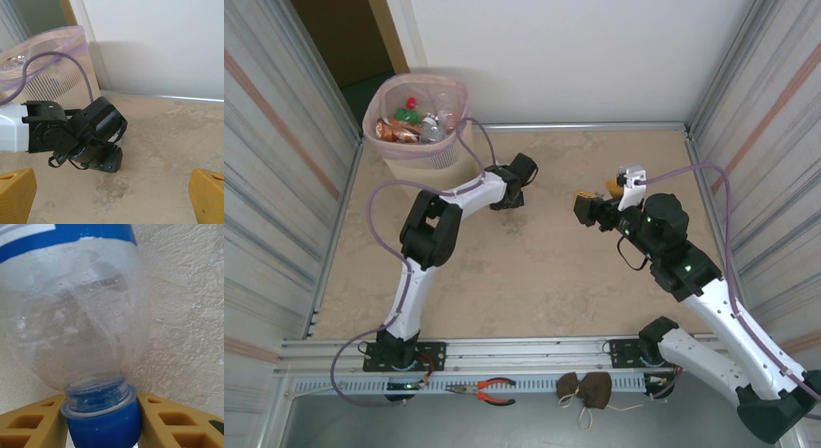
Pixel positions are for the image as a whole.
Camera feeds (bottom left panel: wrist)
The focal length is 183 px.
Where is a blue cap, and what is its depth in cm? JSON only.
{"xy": [102, 427], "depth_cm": 6.9}
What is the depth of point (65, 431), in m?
0.086
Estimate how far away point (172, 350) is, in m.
0.096
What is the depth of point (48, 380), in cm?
7.1
